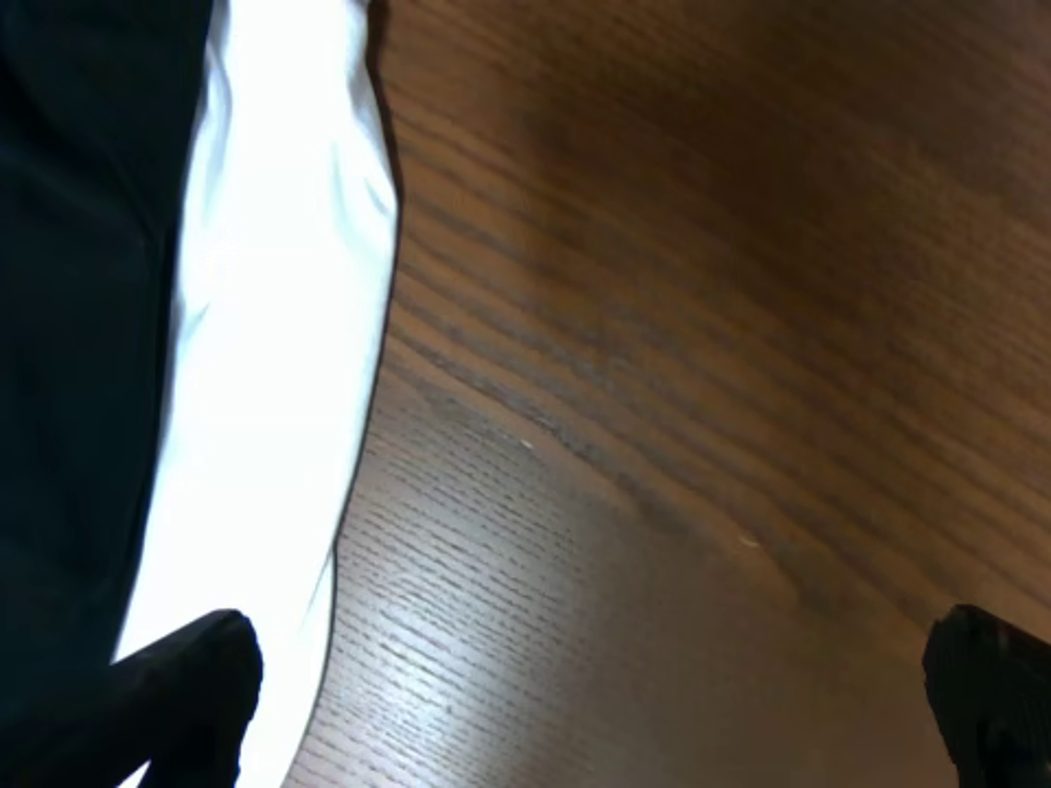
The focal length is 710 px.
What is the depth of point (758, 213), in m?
0.222
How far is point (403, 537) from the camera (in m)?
0.231
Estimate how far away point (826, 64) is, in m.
0.218
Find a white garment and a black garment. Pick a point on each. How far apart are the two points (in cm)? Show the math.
White garment: pixel (287, 248), depth ≈ 21.1 cm
Black garment: pixel (44, 86), depth ≈ 19.3 cm
Gap in the image plane ≈ 7.2 cm
Depth gap = 21.1 − 19.3 = 1.8 cm
Distance = √(gap in the image plane² + depth gap²) = √(7.2² + 1.8²) = 7.4 cm
